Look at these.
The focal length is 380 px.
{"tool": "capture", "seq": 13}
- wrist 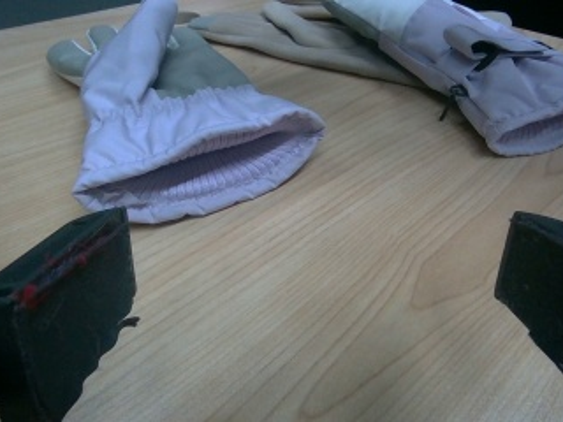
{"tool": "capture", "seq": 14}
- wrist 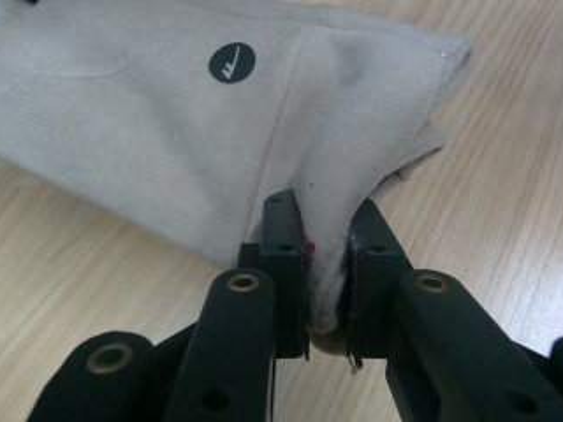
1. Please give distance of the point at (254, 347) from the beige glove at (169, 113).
Best guess: 7.7 cm.
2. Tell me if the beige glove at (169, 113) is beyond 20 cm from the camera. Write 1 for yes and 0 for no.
0
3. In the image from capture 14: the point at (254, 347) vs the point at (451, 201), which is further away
The point at (451, 201) is more distant.
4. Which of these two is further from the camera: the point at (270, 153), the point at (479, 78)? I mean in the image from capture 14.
My answer is the point at (479, 78).
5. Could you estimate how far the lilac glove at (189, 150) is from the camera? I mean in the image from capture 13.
About 16.9 cm.
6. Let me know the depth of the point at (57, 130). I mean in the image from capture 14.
Depth: 10.7 cm.
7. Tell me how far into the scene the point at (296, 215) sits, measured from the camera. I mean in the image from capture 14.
Estimated at 9.1 cm.
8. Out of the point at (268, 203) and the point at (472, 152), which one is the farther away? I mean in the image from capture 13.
The farther one is the point at (472, 152).
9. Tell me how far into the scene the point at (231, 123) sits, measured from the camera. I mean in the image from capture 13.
Somewhere near 17.6 cm.
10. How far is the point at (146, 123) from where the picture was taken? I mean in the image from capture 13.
Close to 18.7 cm.
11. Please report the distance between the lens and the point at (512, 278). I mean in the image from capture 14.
About 15.7 cm.
